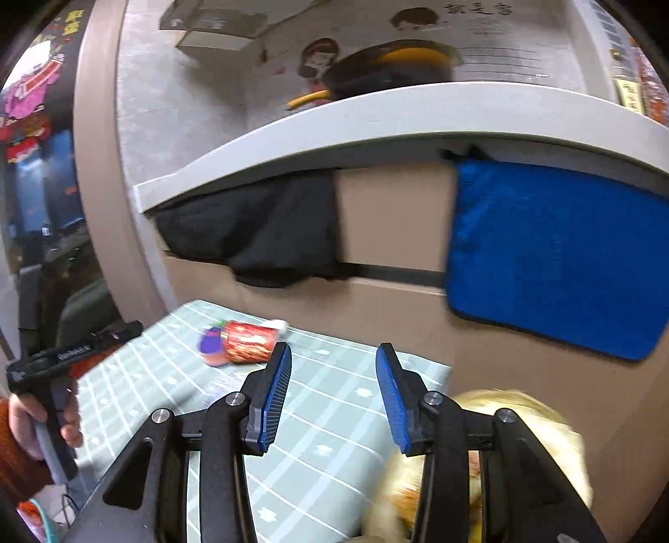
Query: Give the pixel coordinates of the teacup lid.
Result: I can't see the teacup lid here.
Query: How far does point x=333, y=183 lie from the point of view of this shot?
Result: approximately 31.2 cm
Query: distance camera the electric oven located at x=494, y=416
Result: I can't find the electric oven in this picture.
